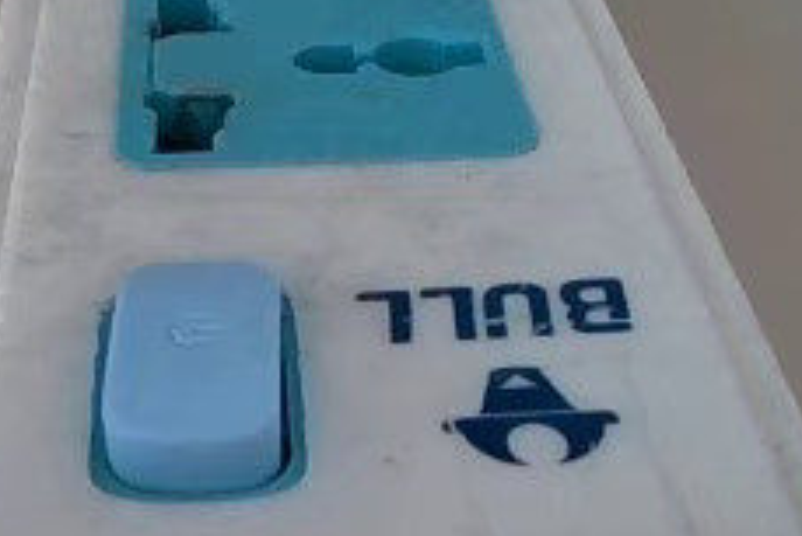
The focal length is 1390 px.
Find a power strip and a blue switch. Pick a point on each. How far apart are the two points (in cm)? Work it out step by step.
Power strip: at (369, 485), depth ~ 7.9 cm
Blue switch: at (197, 359), depth ~ 8.2 cm
Difference across the image ~ 1.2 cm
Depth difference = 8.2 - 7.9 = 0.3 cm
Distance = sqrt(difference across the image**2 + depth difference**2) = sqrt(1.2**2 + 0.3**2) = 1.2 cm
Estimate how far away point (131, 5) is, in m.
0.120
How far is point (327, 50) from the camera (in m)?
0.115
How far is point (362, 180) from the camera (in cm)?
10.0
